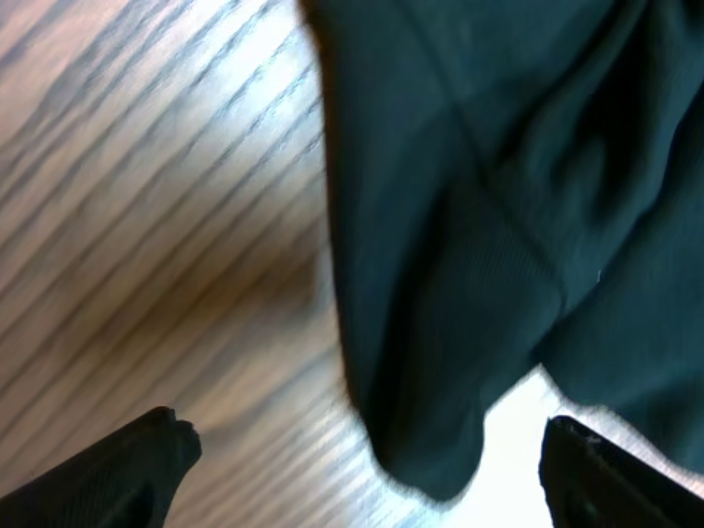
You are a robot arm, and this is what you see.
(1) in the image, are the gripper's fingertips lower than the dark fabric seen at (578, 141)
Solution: Yes
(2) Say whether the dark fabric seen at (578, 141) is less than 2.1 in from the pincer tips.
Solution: No
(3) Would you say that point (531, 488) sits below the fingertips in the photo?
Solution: Yes
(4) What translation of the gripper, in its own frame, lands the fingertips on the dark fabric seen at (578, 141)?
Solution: Right: 1.9 in; up: 2.0 in; forward: 1.4 in
